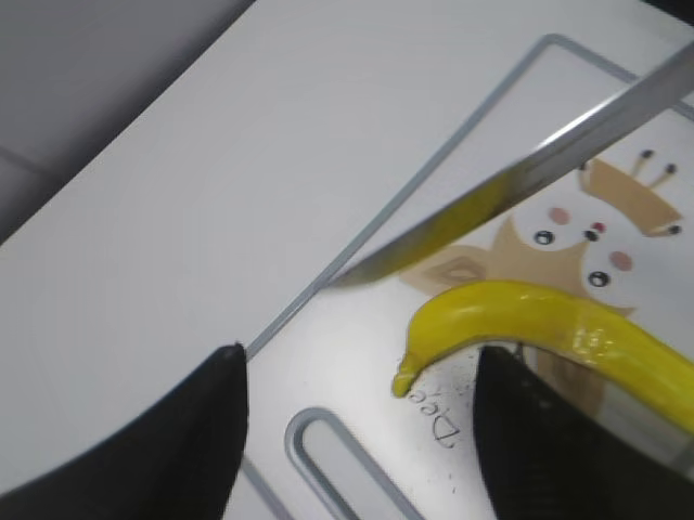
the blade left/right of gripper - right
